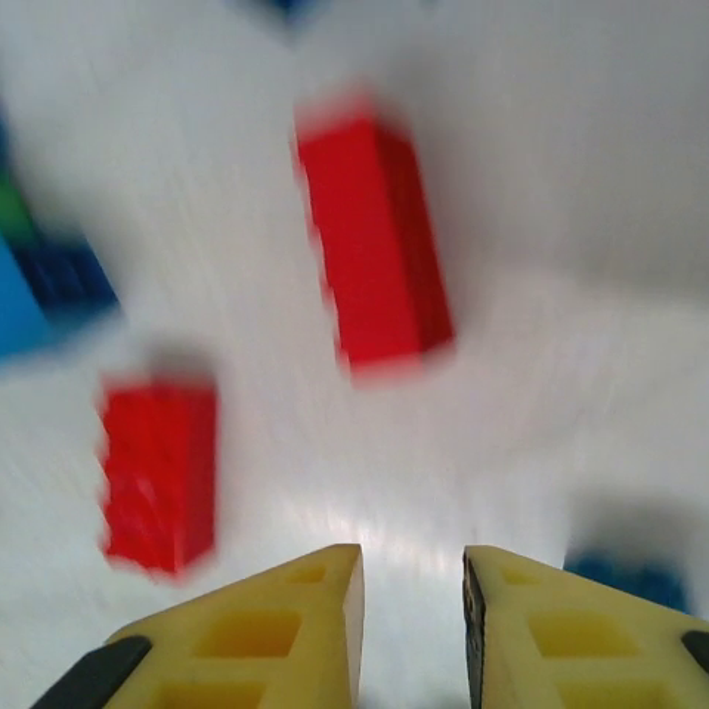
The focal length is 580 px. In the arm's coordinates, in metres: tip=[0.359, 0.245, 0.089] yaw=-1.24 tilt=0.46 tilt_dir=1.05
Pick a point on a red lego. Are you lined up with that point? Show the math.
Red lego: pixel (160, 464)
Spot straight below the gripper: (496, 448)
Offset right in the image ≈ -0.103 m
Offset up in the image ≈ -0.009 m
Image right, in the arm's axes = (cos(yaw), sin(yaw)) = (cos(-1.24), sin(-1.24)) = (0.325, -0.946)
Image up, in the arm's axes = (-sin(yaw), cos(yaw)) = (0.946, 0.325)
Move = offset right × image right + offset up × image up = -0.103 × (0.325, -0.946) + (-0.009) × (0.946, 0.325) = (-0.042, 0.095) m
Goal = tip + move = (0.359, 0.245) + (-0.042, 0.095) = (0.317, 0.340) m
Distance to move = √((-0.042)² + 0.095²) = 0.104 m
Lined up (within 0.02 m)? 0.104 ≥ 0.02, so no
